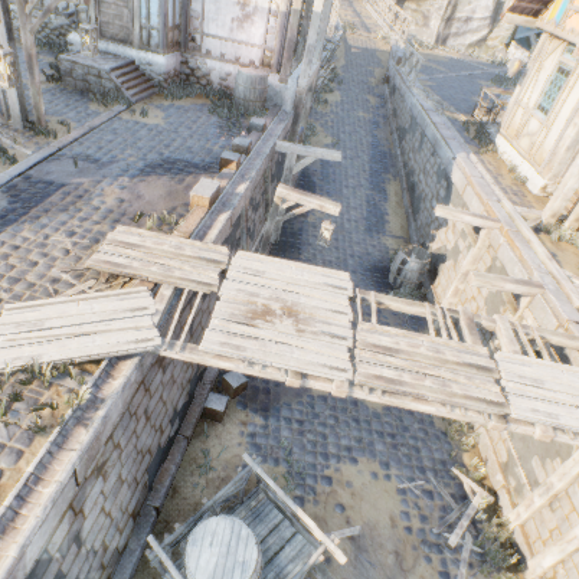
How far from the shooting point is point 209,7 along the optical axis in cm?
1404

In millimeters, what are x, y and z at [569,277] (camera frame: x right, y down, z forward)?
(5475, -205, 9552)

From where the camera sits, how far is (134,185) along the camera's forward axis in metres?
9.60

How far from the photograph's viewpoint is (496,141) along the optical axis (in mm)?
15873

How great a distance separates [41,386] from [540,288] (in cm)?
871

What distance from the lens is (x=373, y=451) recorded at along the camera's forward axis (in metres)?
9.49

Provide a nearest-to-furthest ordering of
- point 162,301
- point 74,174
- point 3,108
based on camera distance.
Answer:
point 162,301 < point 74,174 < point 3,108

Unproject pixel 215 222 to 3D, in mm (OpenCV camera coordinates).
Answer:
(-1478, -1285, 9005)

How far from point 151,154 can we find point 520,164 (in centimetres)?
1053

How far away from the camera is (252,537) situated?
18.8 ft

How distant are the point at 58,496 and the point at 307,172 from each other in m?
15.7

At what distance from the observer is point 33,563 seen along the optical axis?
14.6 feet

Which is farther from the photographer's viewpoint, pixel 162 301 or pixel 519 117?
pixel 519 117

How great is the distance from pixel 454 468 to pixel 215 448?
4807 millimetres

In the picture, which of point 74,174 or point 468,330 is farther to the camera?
point 74,174

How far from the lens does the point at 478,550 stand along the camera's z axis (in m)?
8.22

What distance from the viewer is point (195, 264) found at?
292 inches

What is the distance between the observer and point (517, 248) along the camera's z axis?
33.9 feet

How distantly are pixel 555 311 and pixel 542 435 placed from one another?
135 inches

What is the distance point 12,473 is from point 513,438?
8735 mm

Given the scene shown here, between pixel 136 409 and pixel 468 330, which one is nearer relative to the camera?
pixel 136 409

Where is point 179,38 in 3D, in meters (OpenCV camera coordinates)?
(-3.49, -7.80, 14.64)

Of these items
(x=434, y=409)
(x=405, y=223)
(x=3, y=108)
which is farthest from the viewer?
(x=405, y=223)
